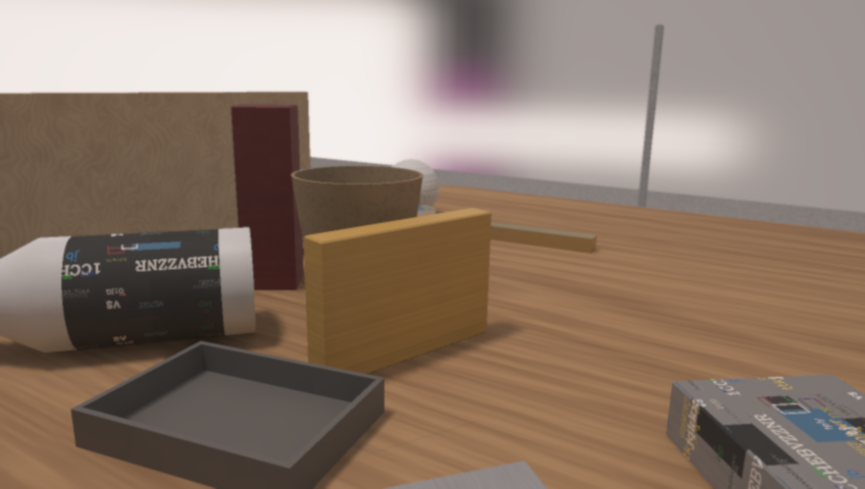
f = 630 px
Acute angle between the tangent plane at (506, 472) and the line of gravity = 90 degrees
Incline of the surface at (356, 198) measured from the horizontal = 83 degrees
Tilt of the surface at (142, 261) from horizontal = 46 degrees
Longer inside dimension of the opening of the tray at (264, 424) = 87 mm
